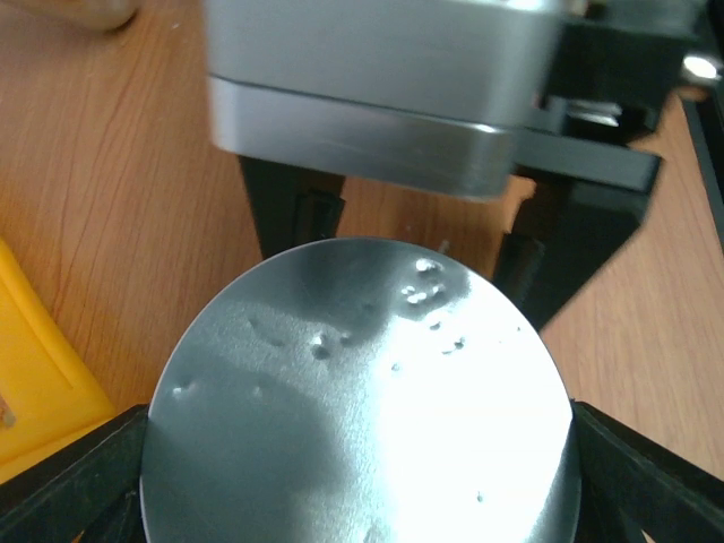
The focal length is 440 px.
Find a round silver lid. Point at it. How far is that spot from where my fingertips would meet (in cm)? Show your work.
Where the fingertips would meet: at (361, 433), depth ≈ 9.5 cm
Round silver lid: at (360, 395), depth ≈ 9.0 cm
Forward = object depth - fingertip depth = 9.0 - 9.5 = -0.5 cm
Right of the fingertips ≈ 0.0 cm
Down from the fingertips ≈ -1.0 cm
Distance = √(forward² + right² + down²) = √((-0.5)² + 0.0² + (-1.0)²) = 1.1 cm
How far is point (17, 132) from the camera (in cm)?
27.6
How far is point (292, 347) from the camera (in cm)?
9.4
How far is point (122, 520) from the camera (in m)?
0.080
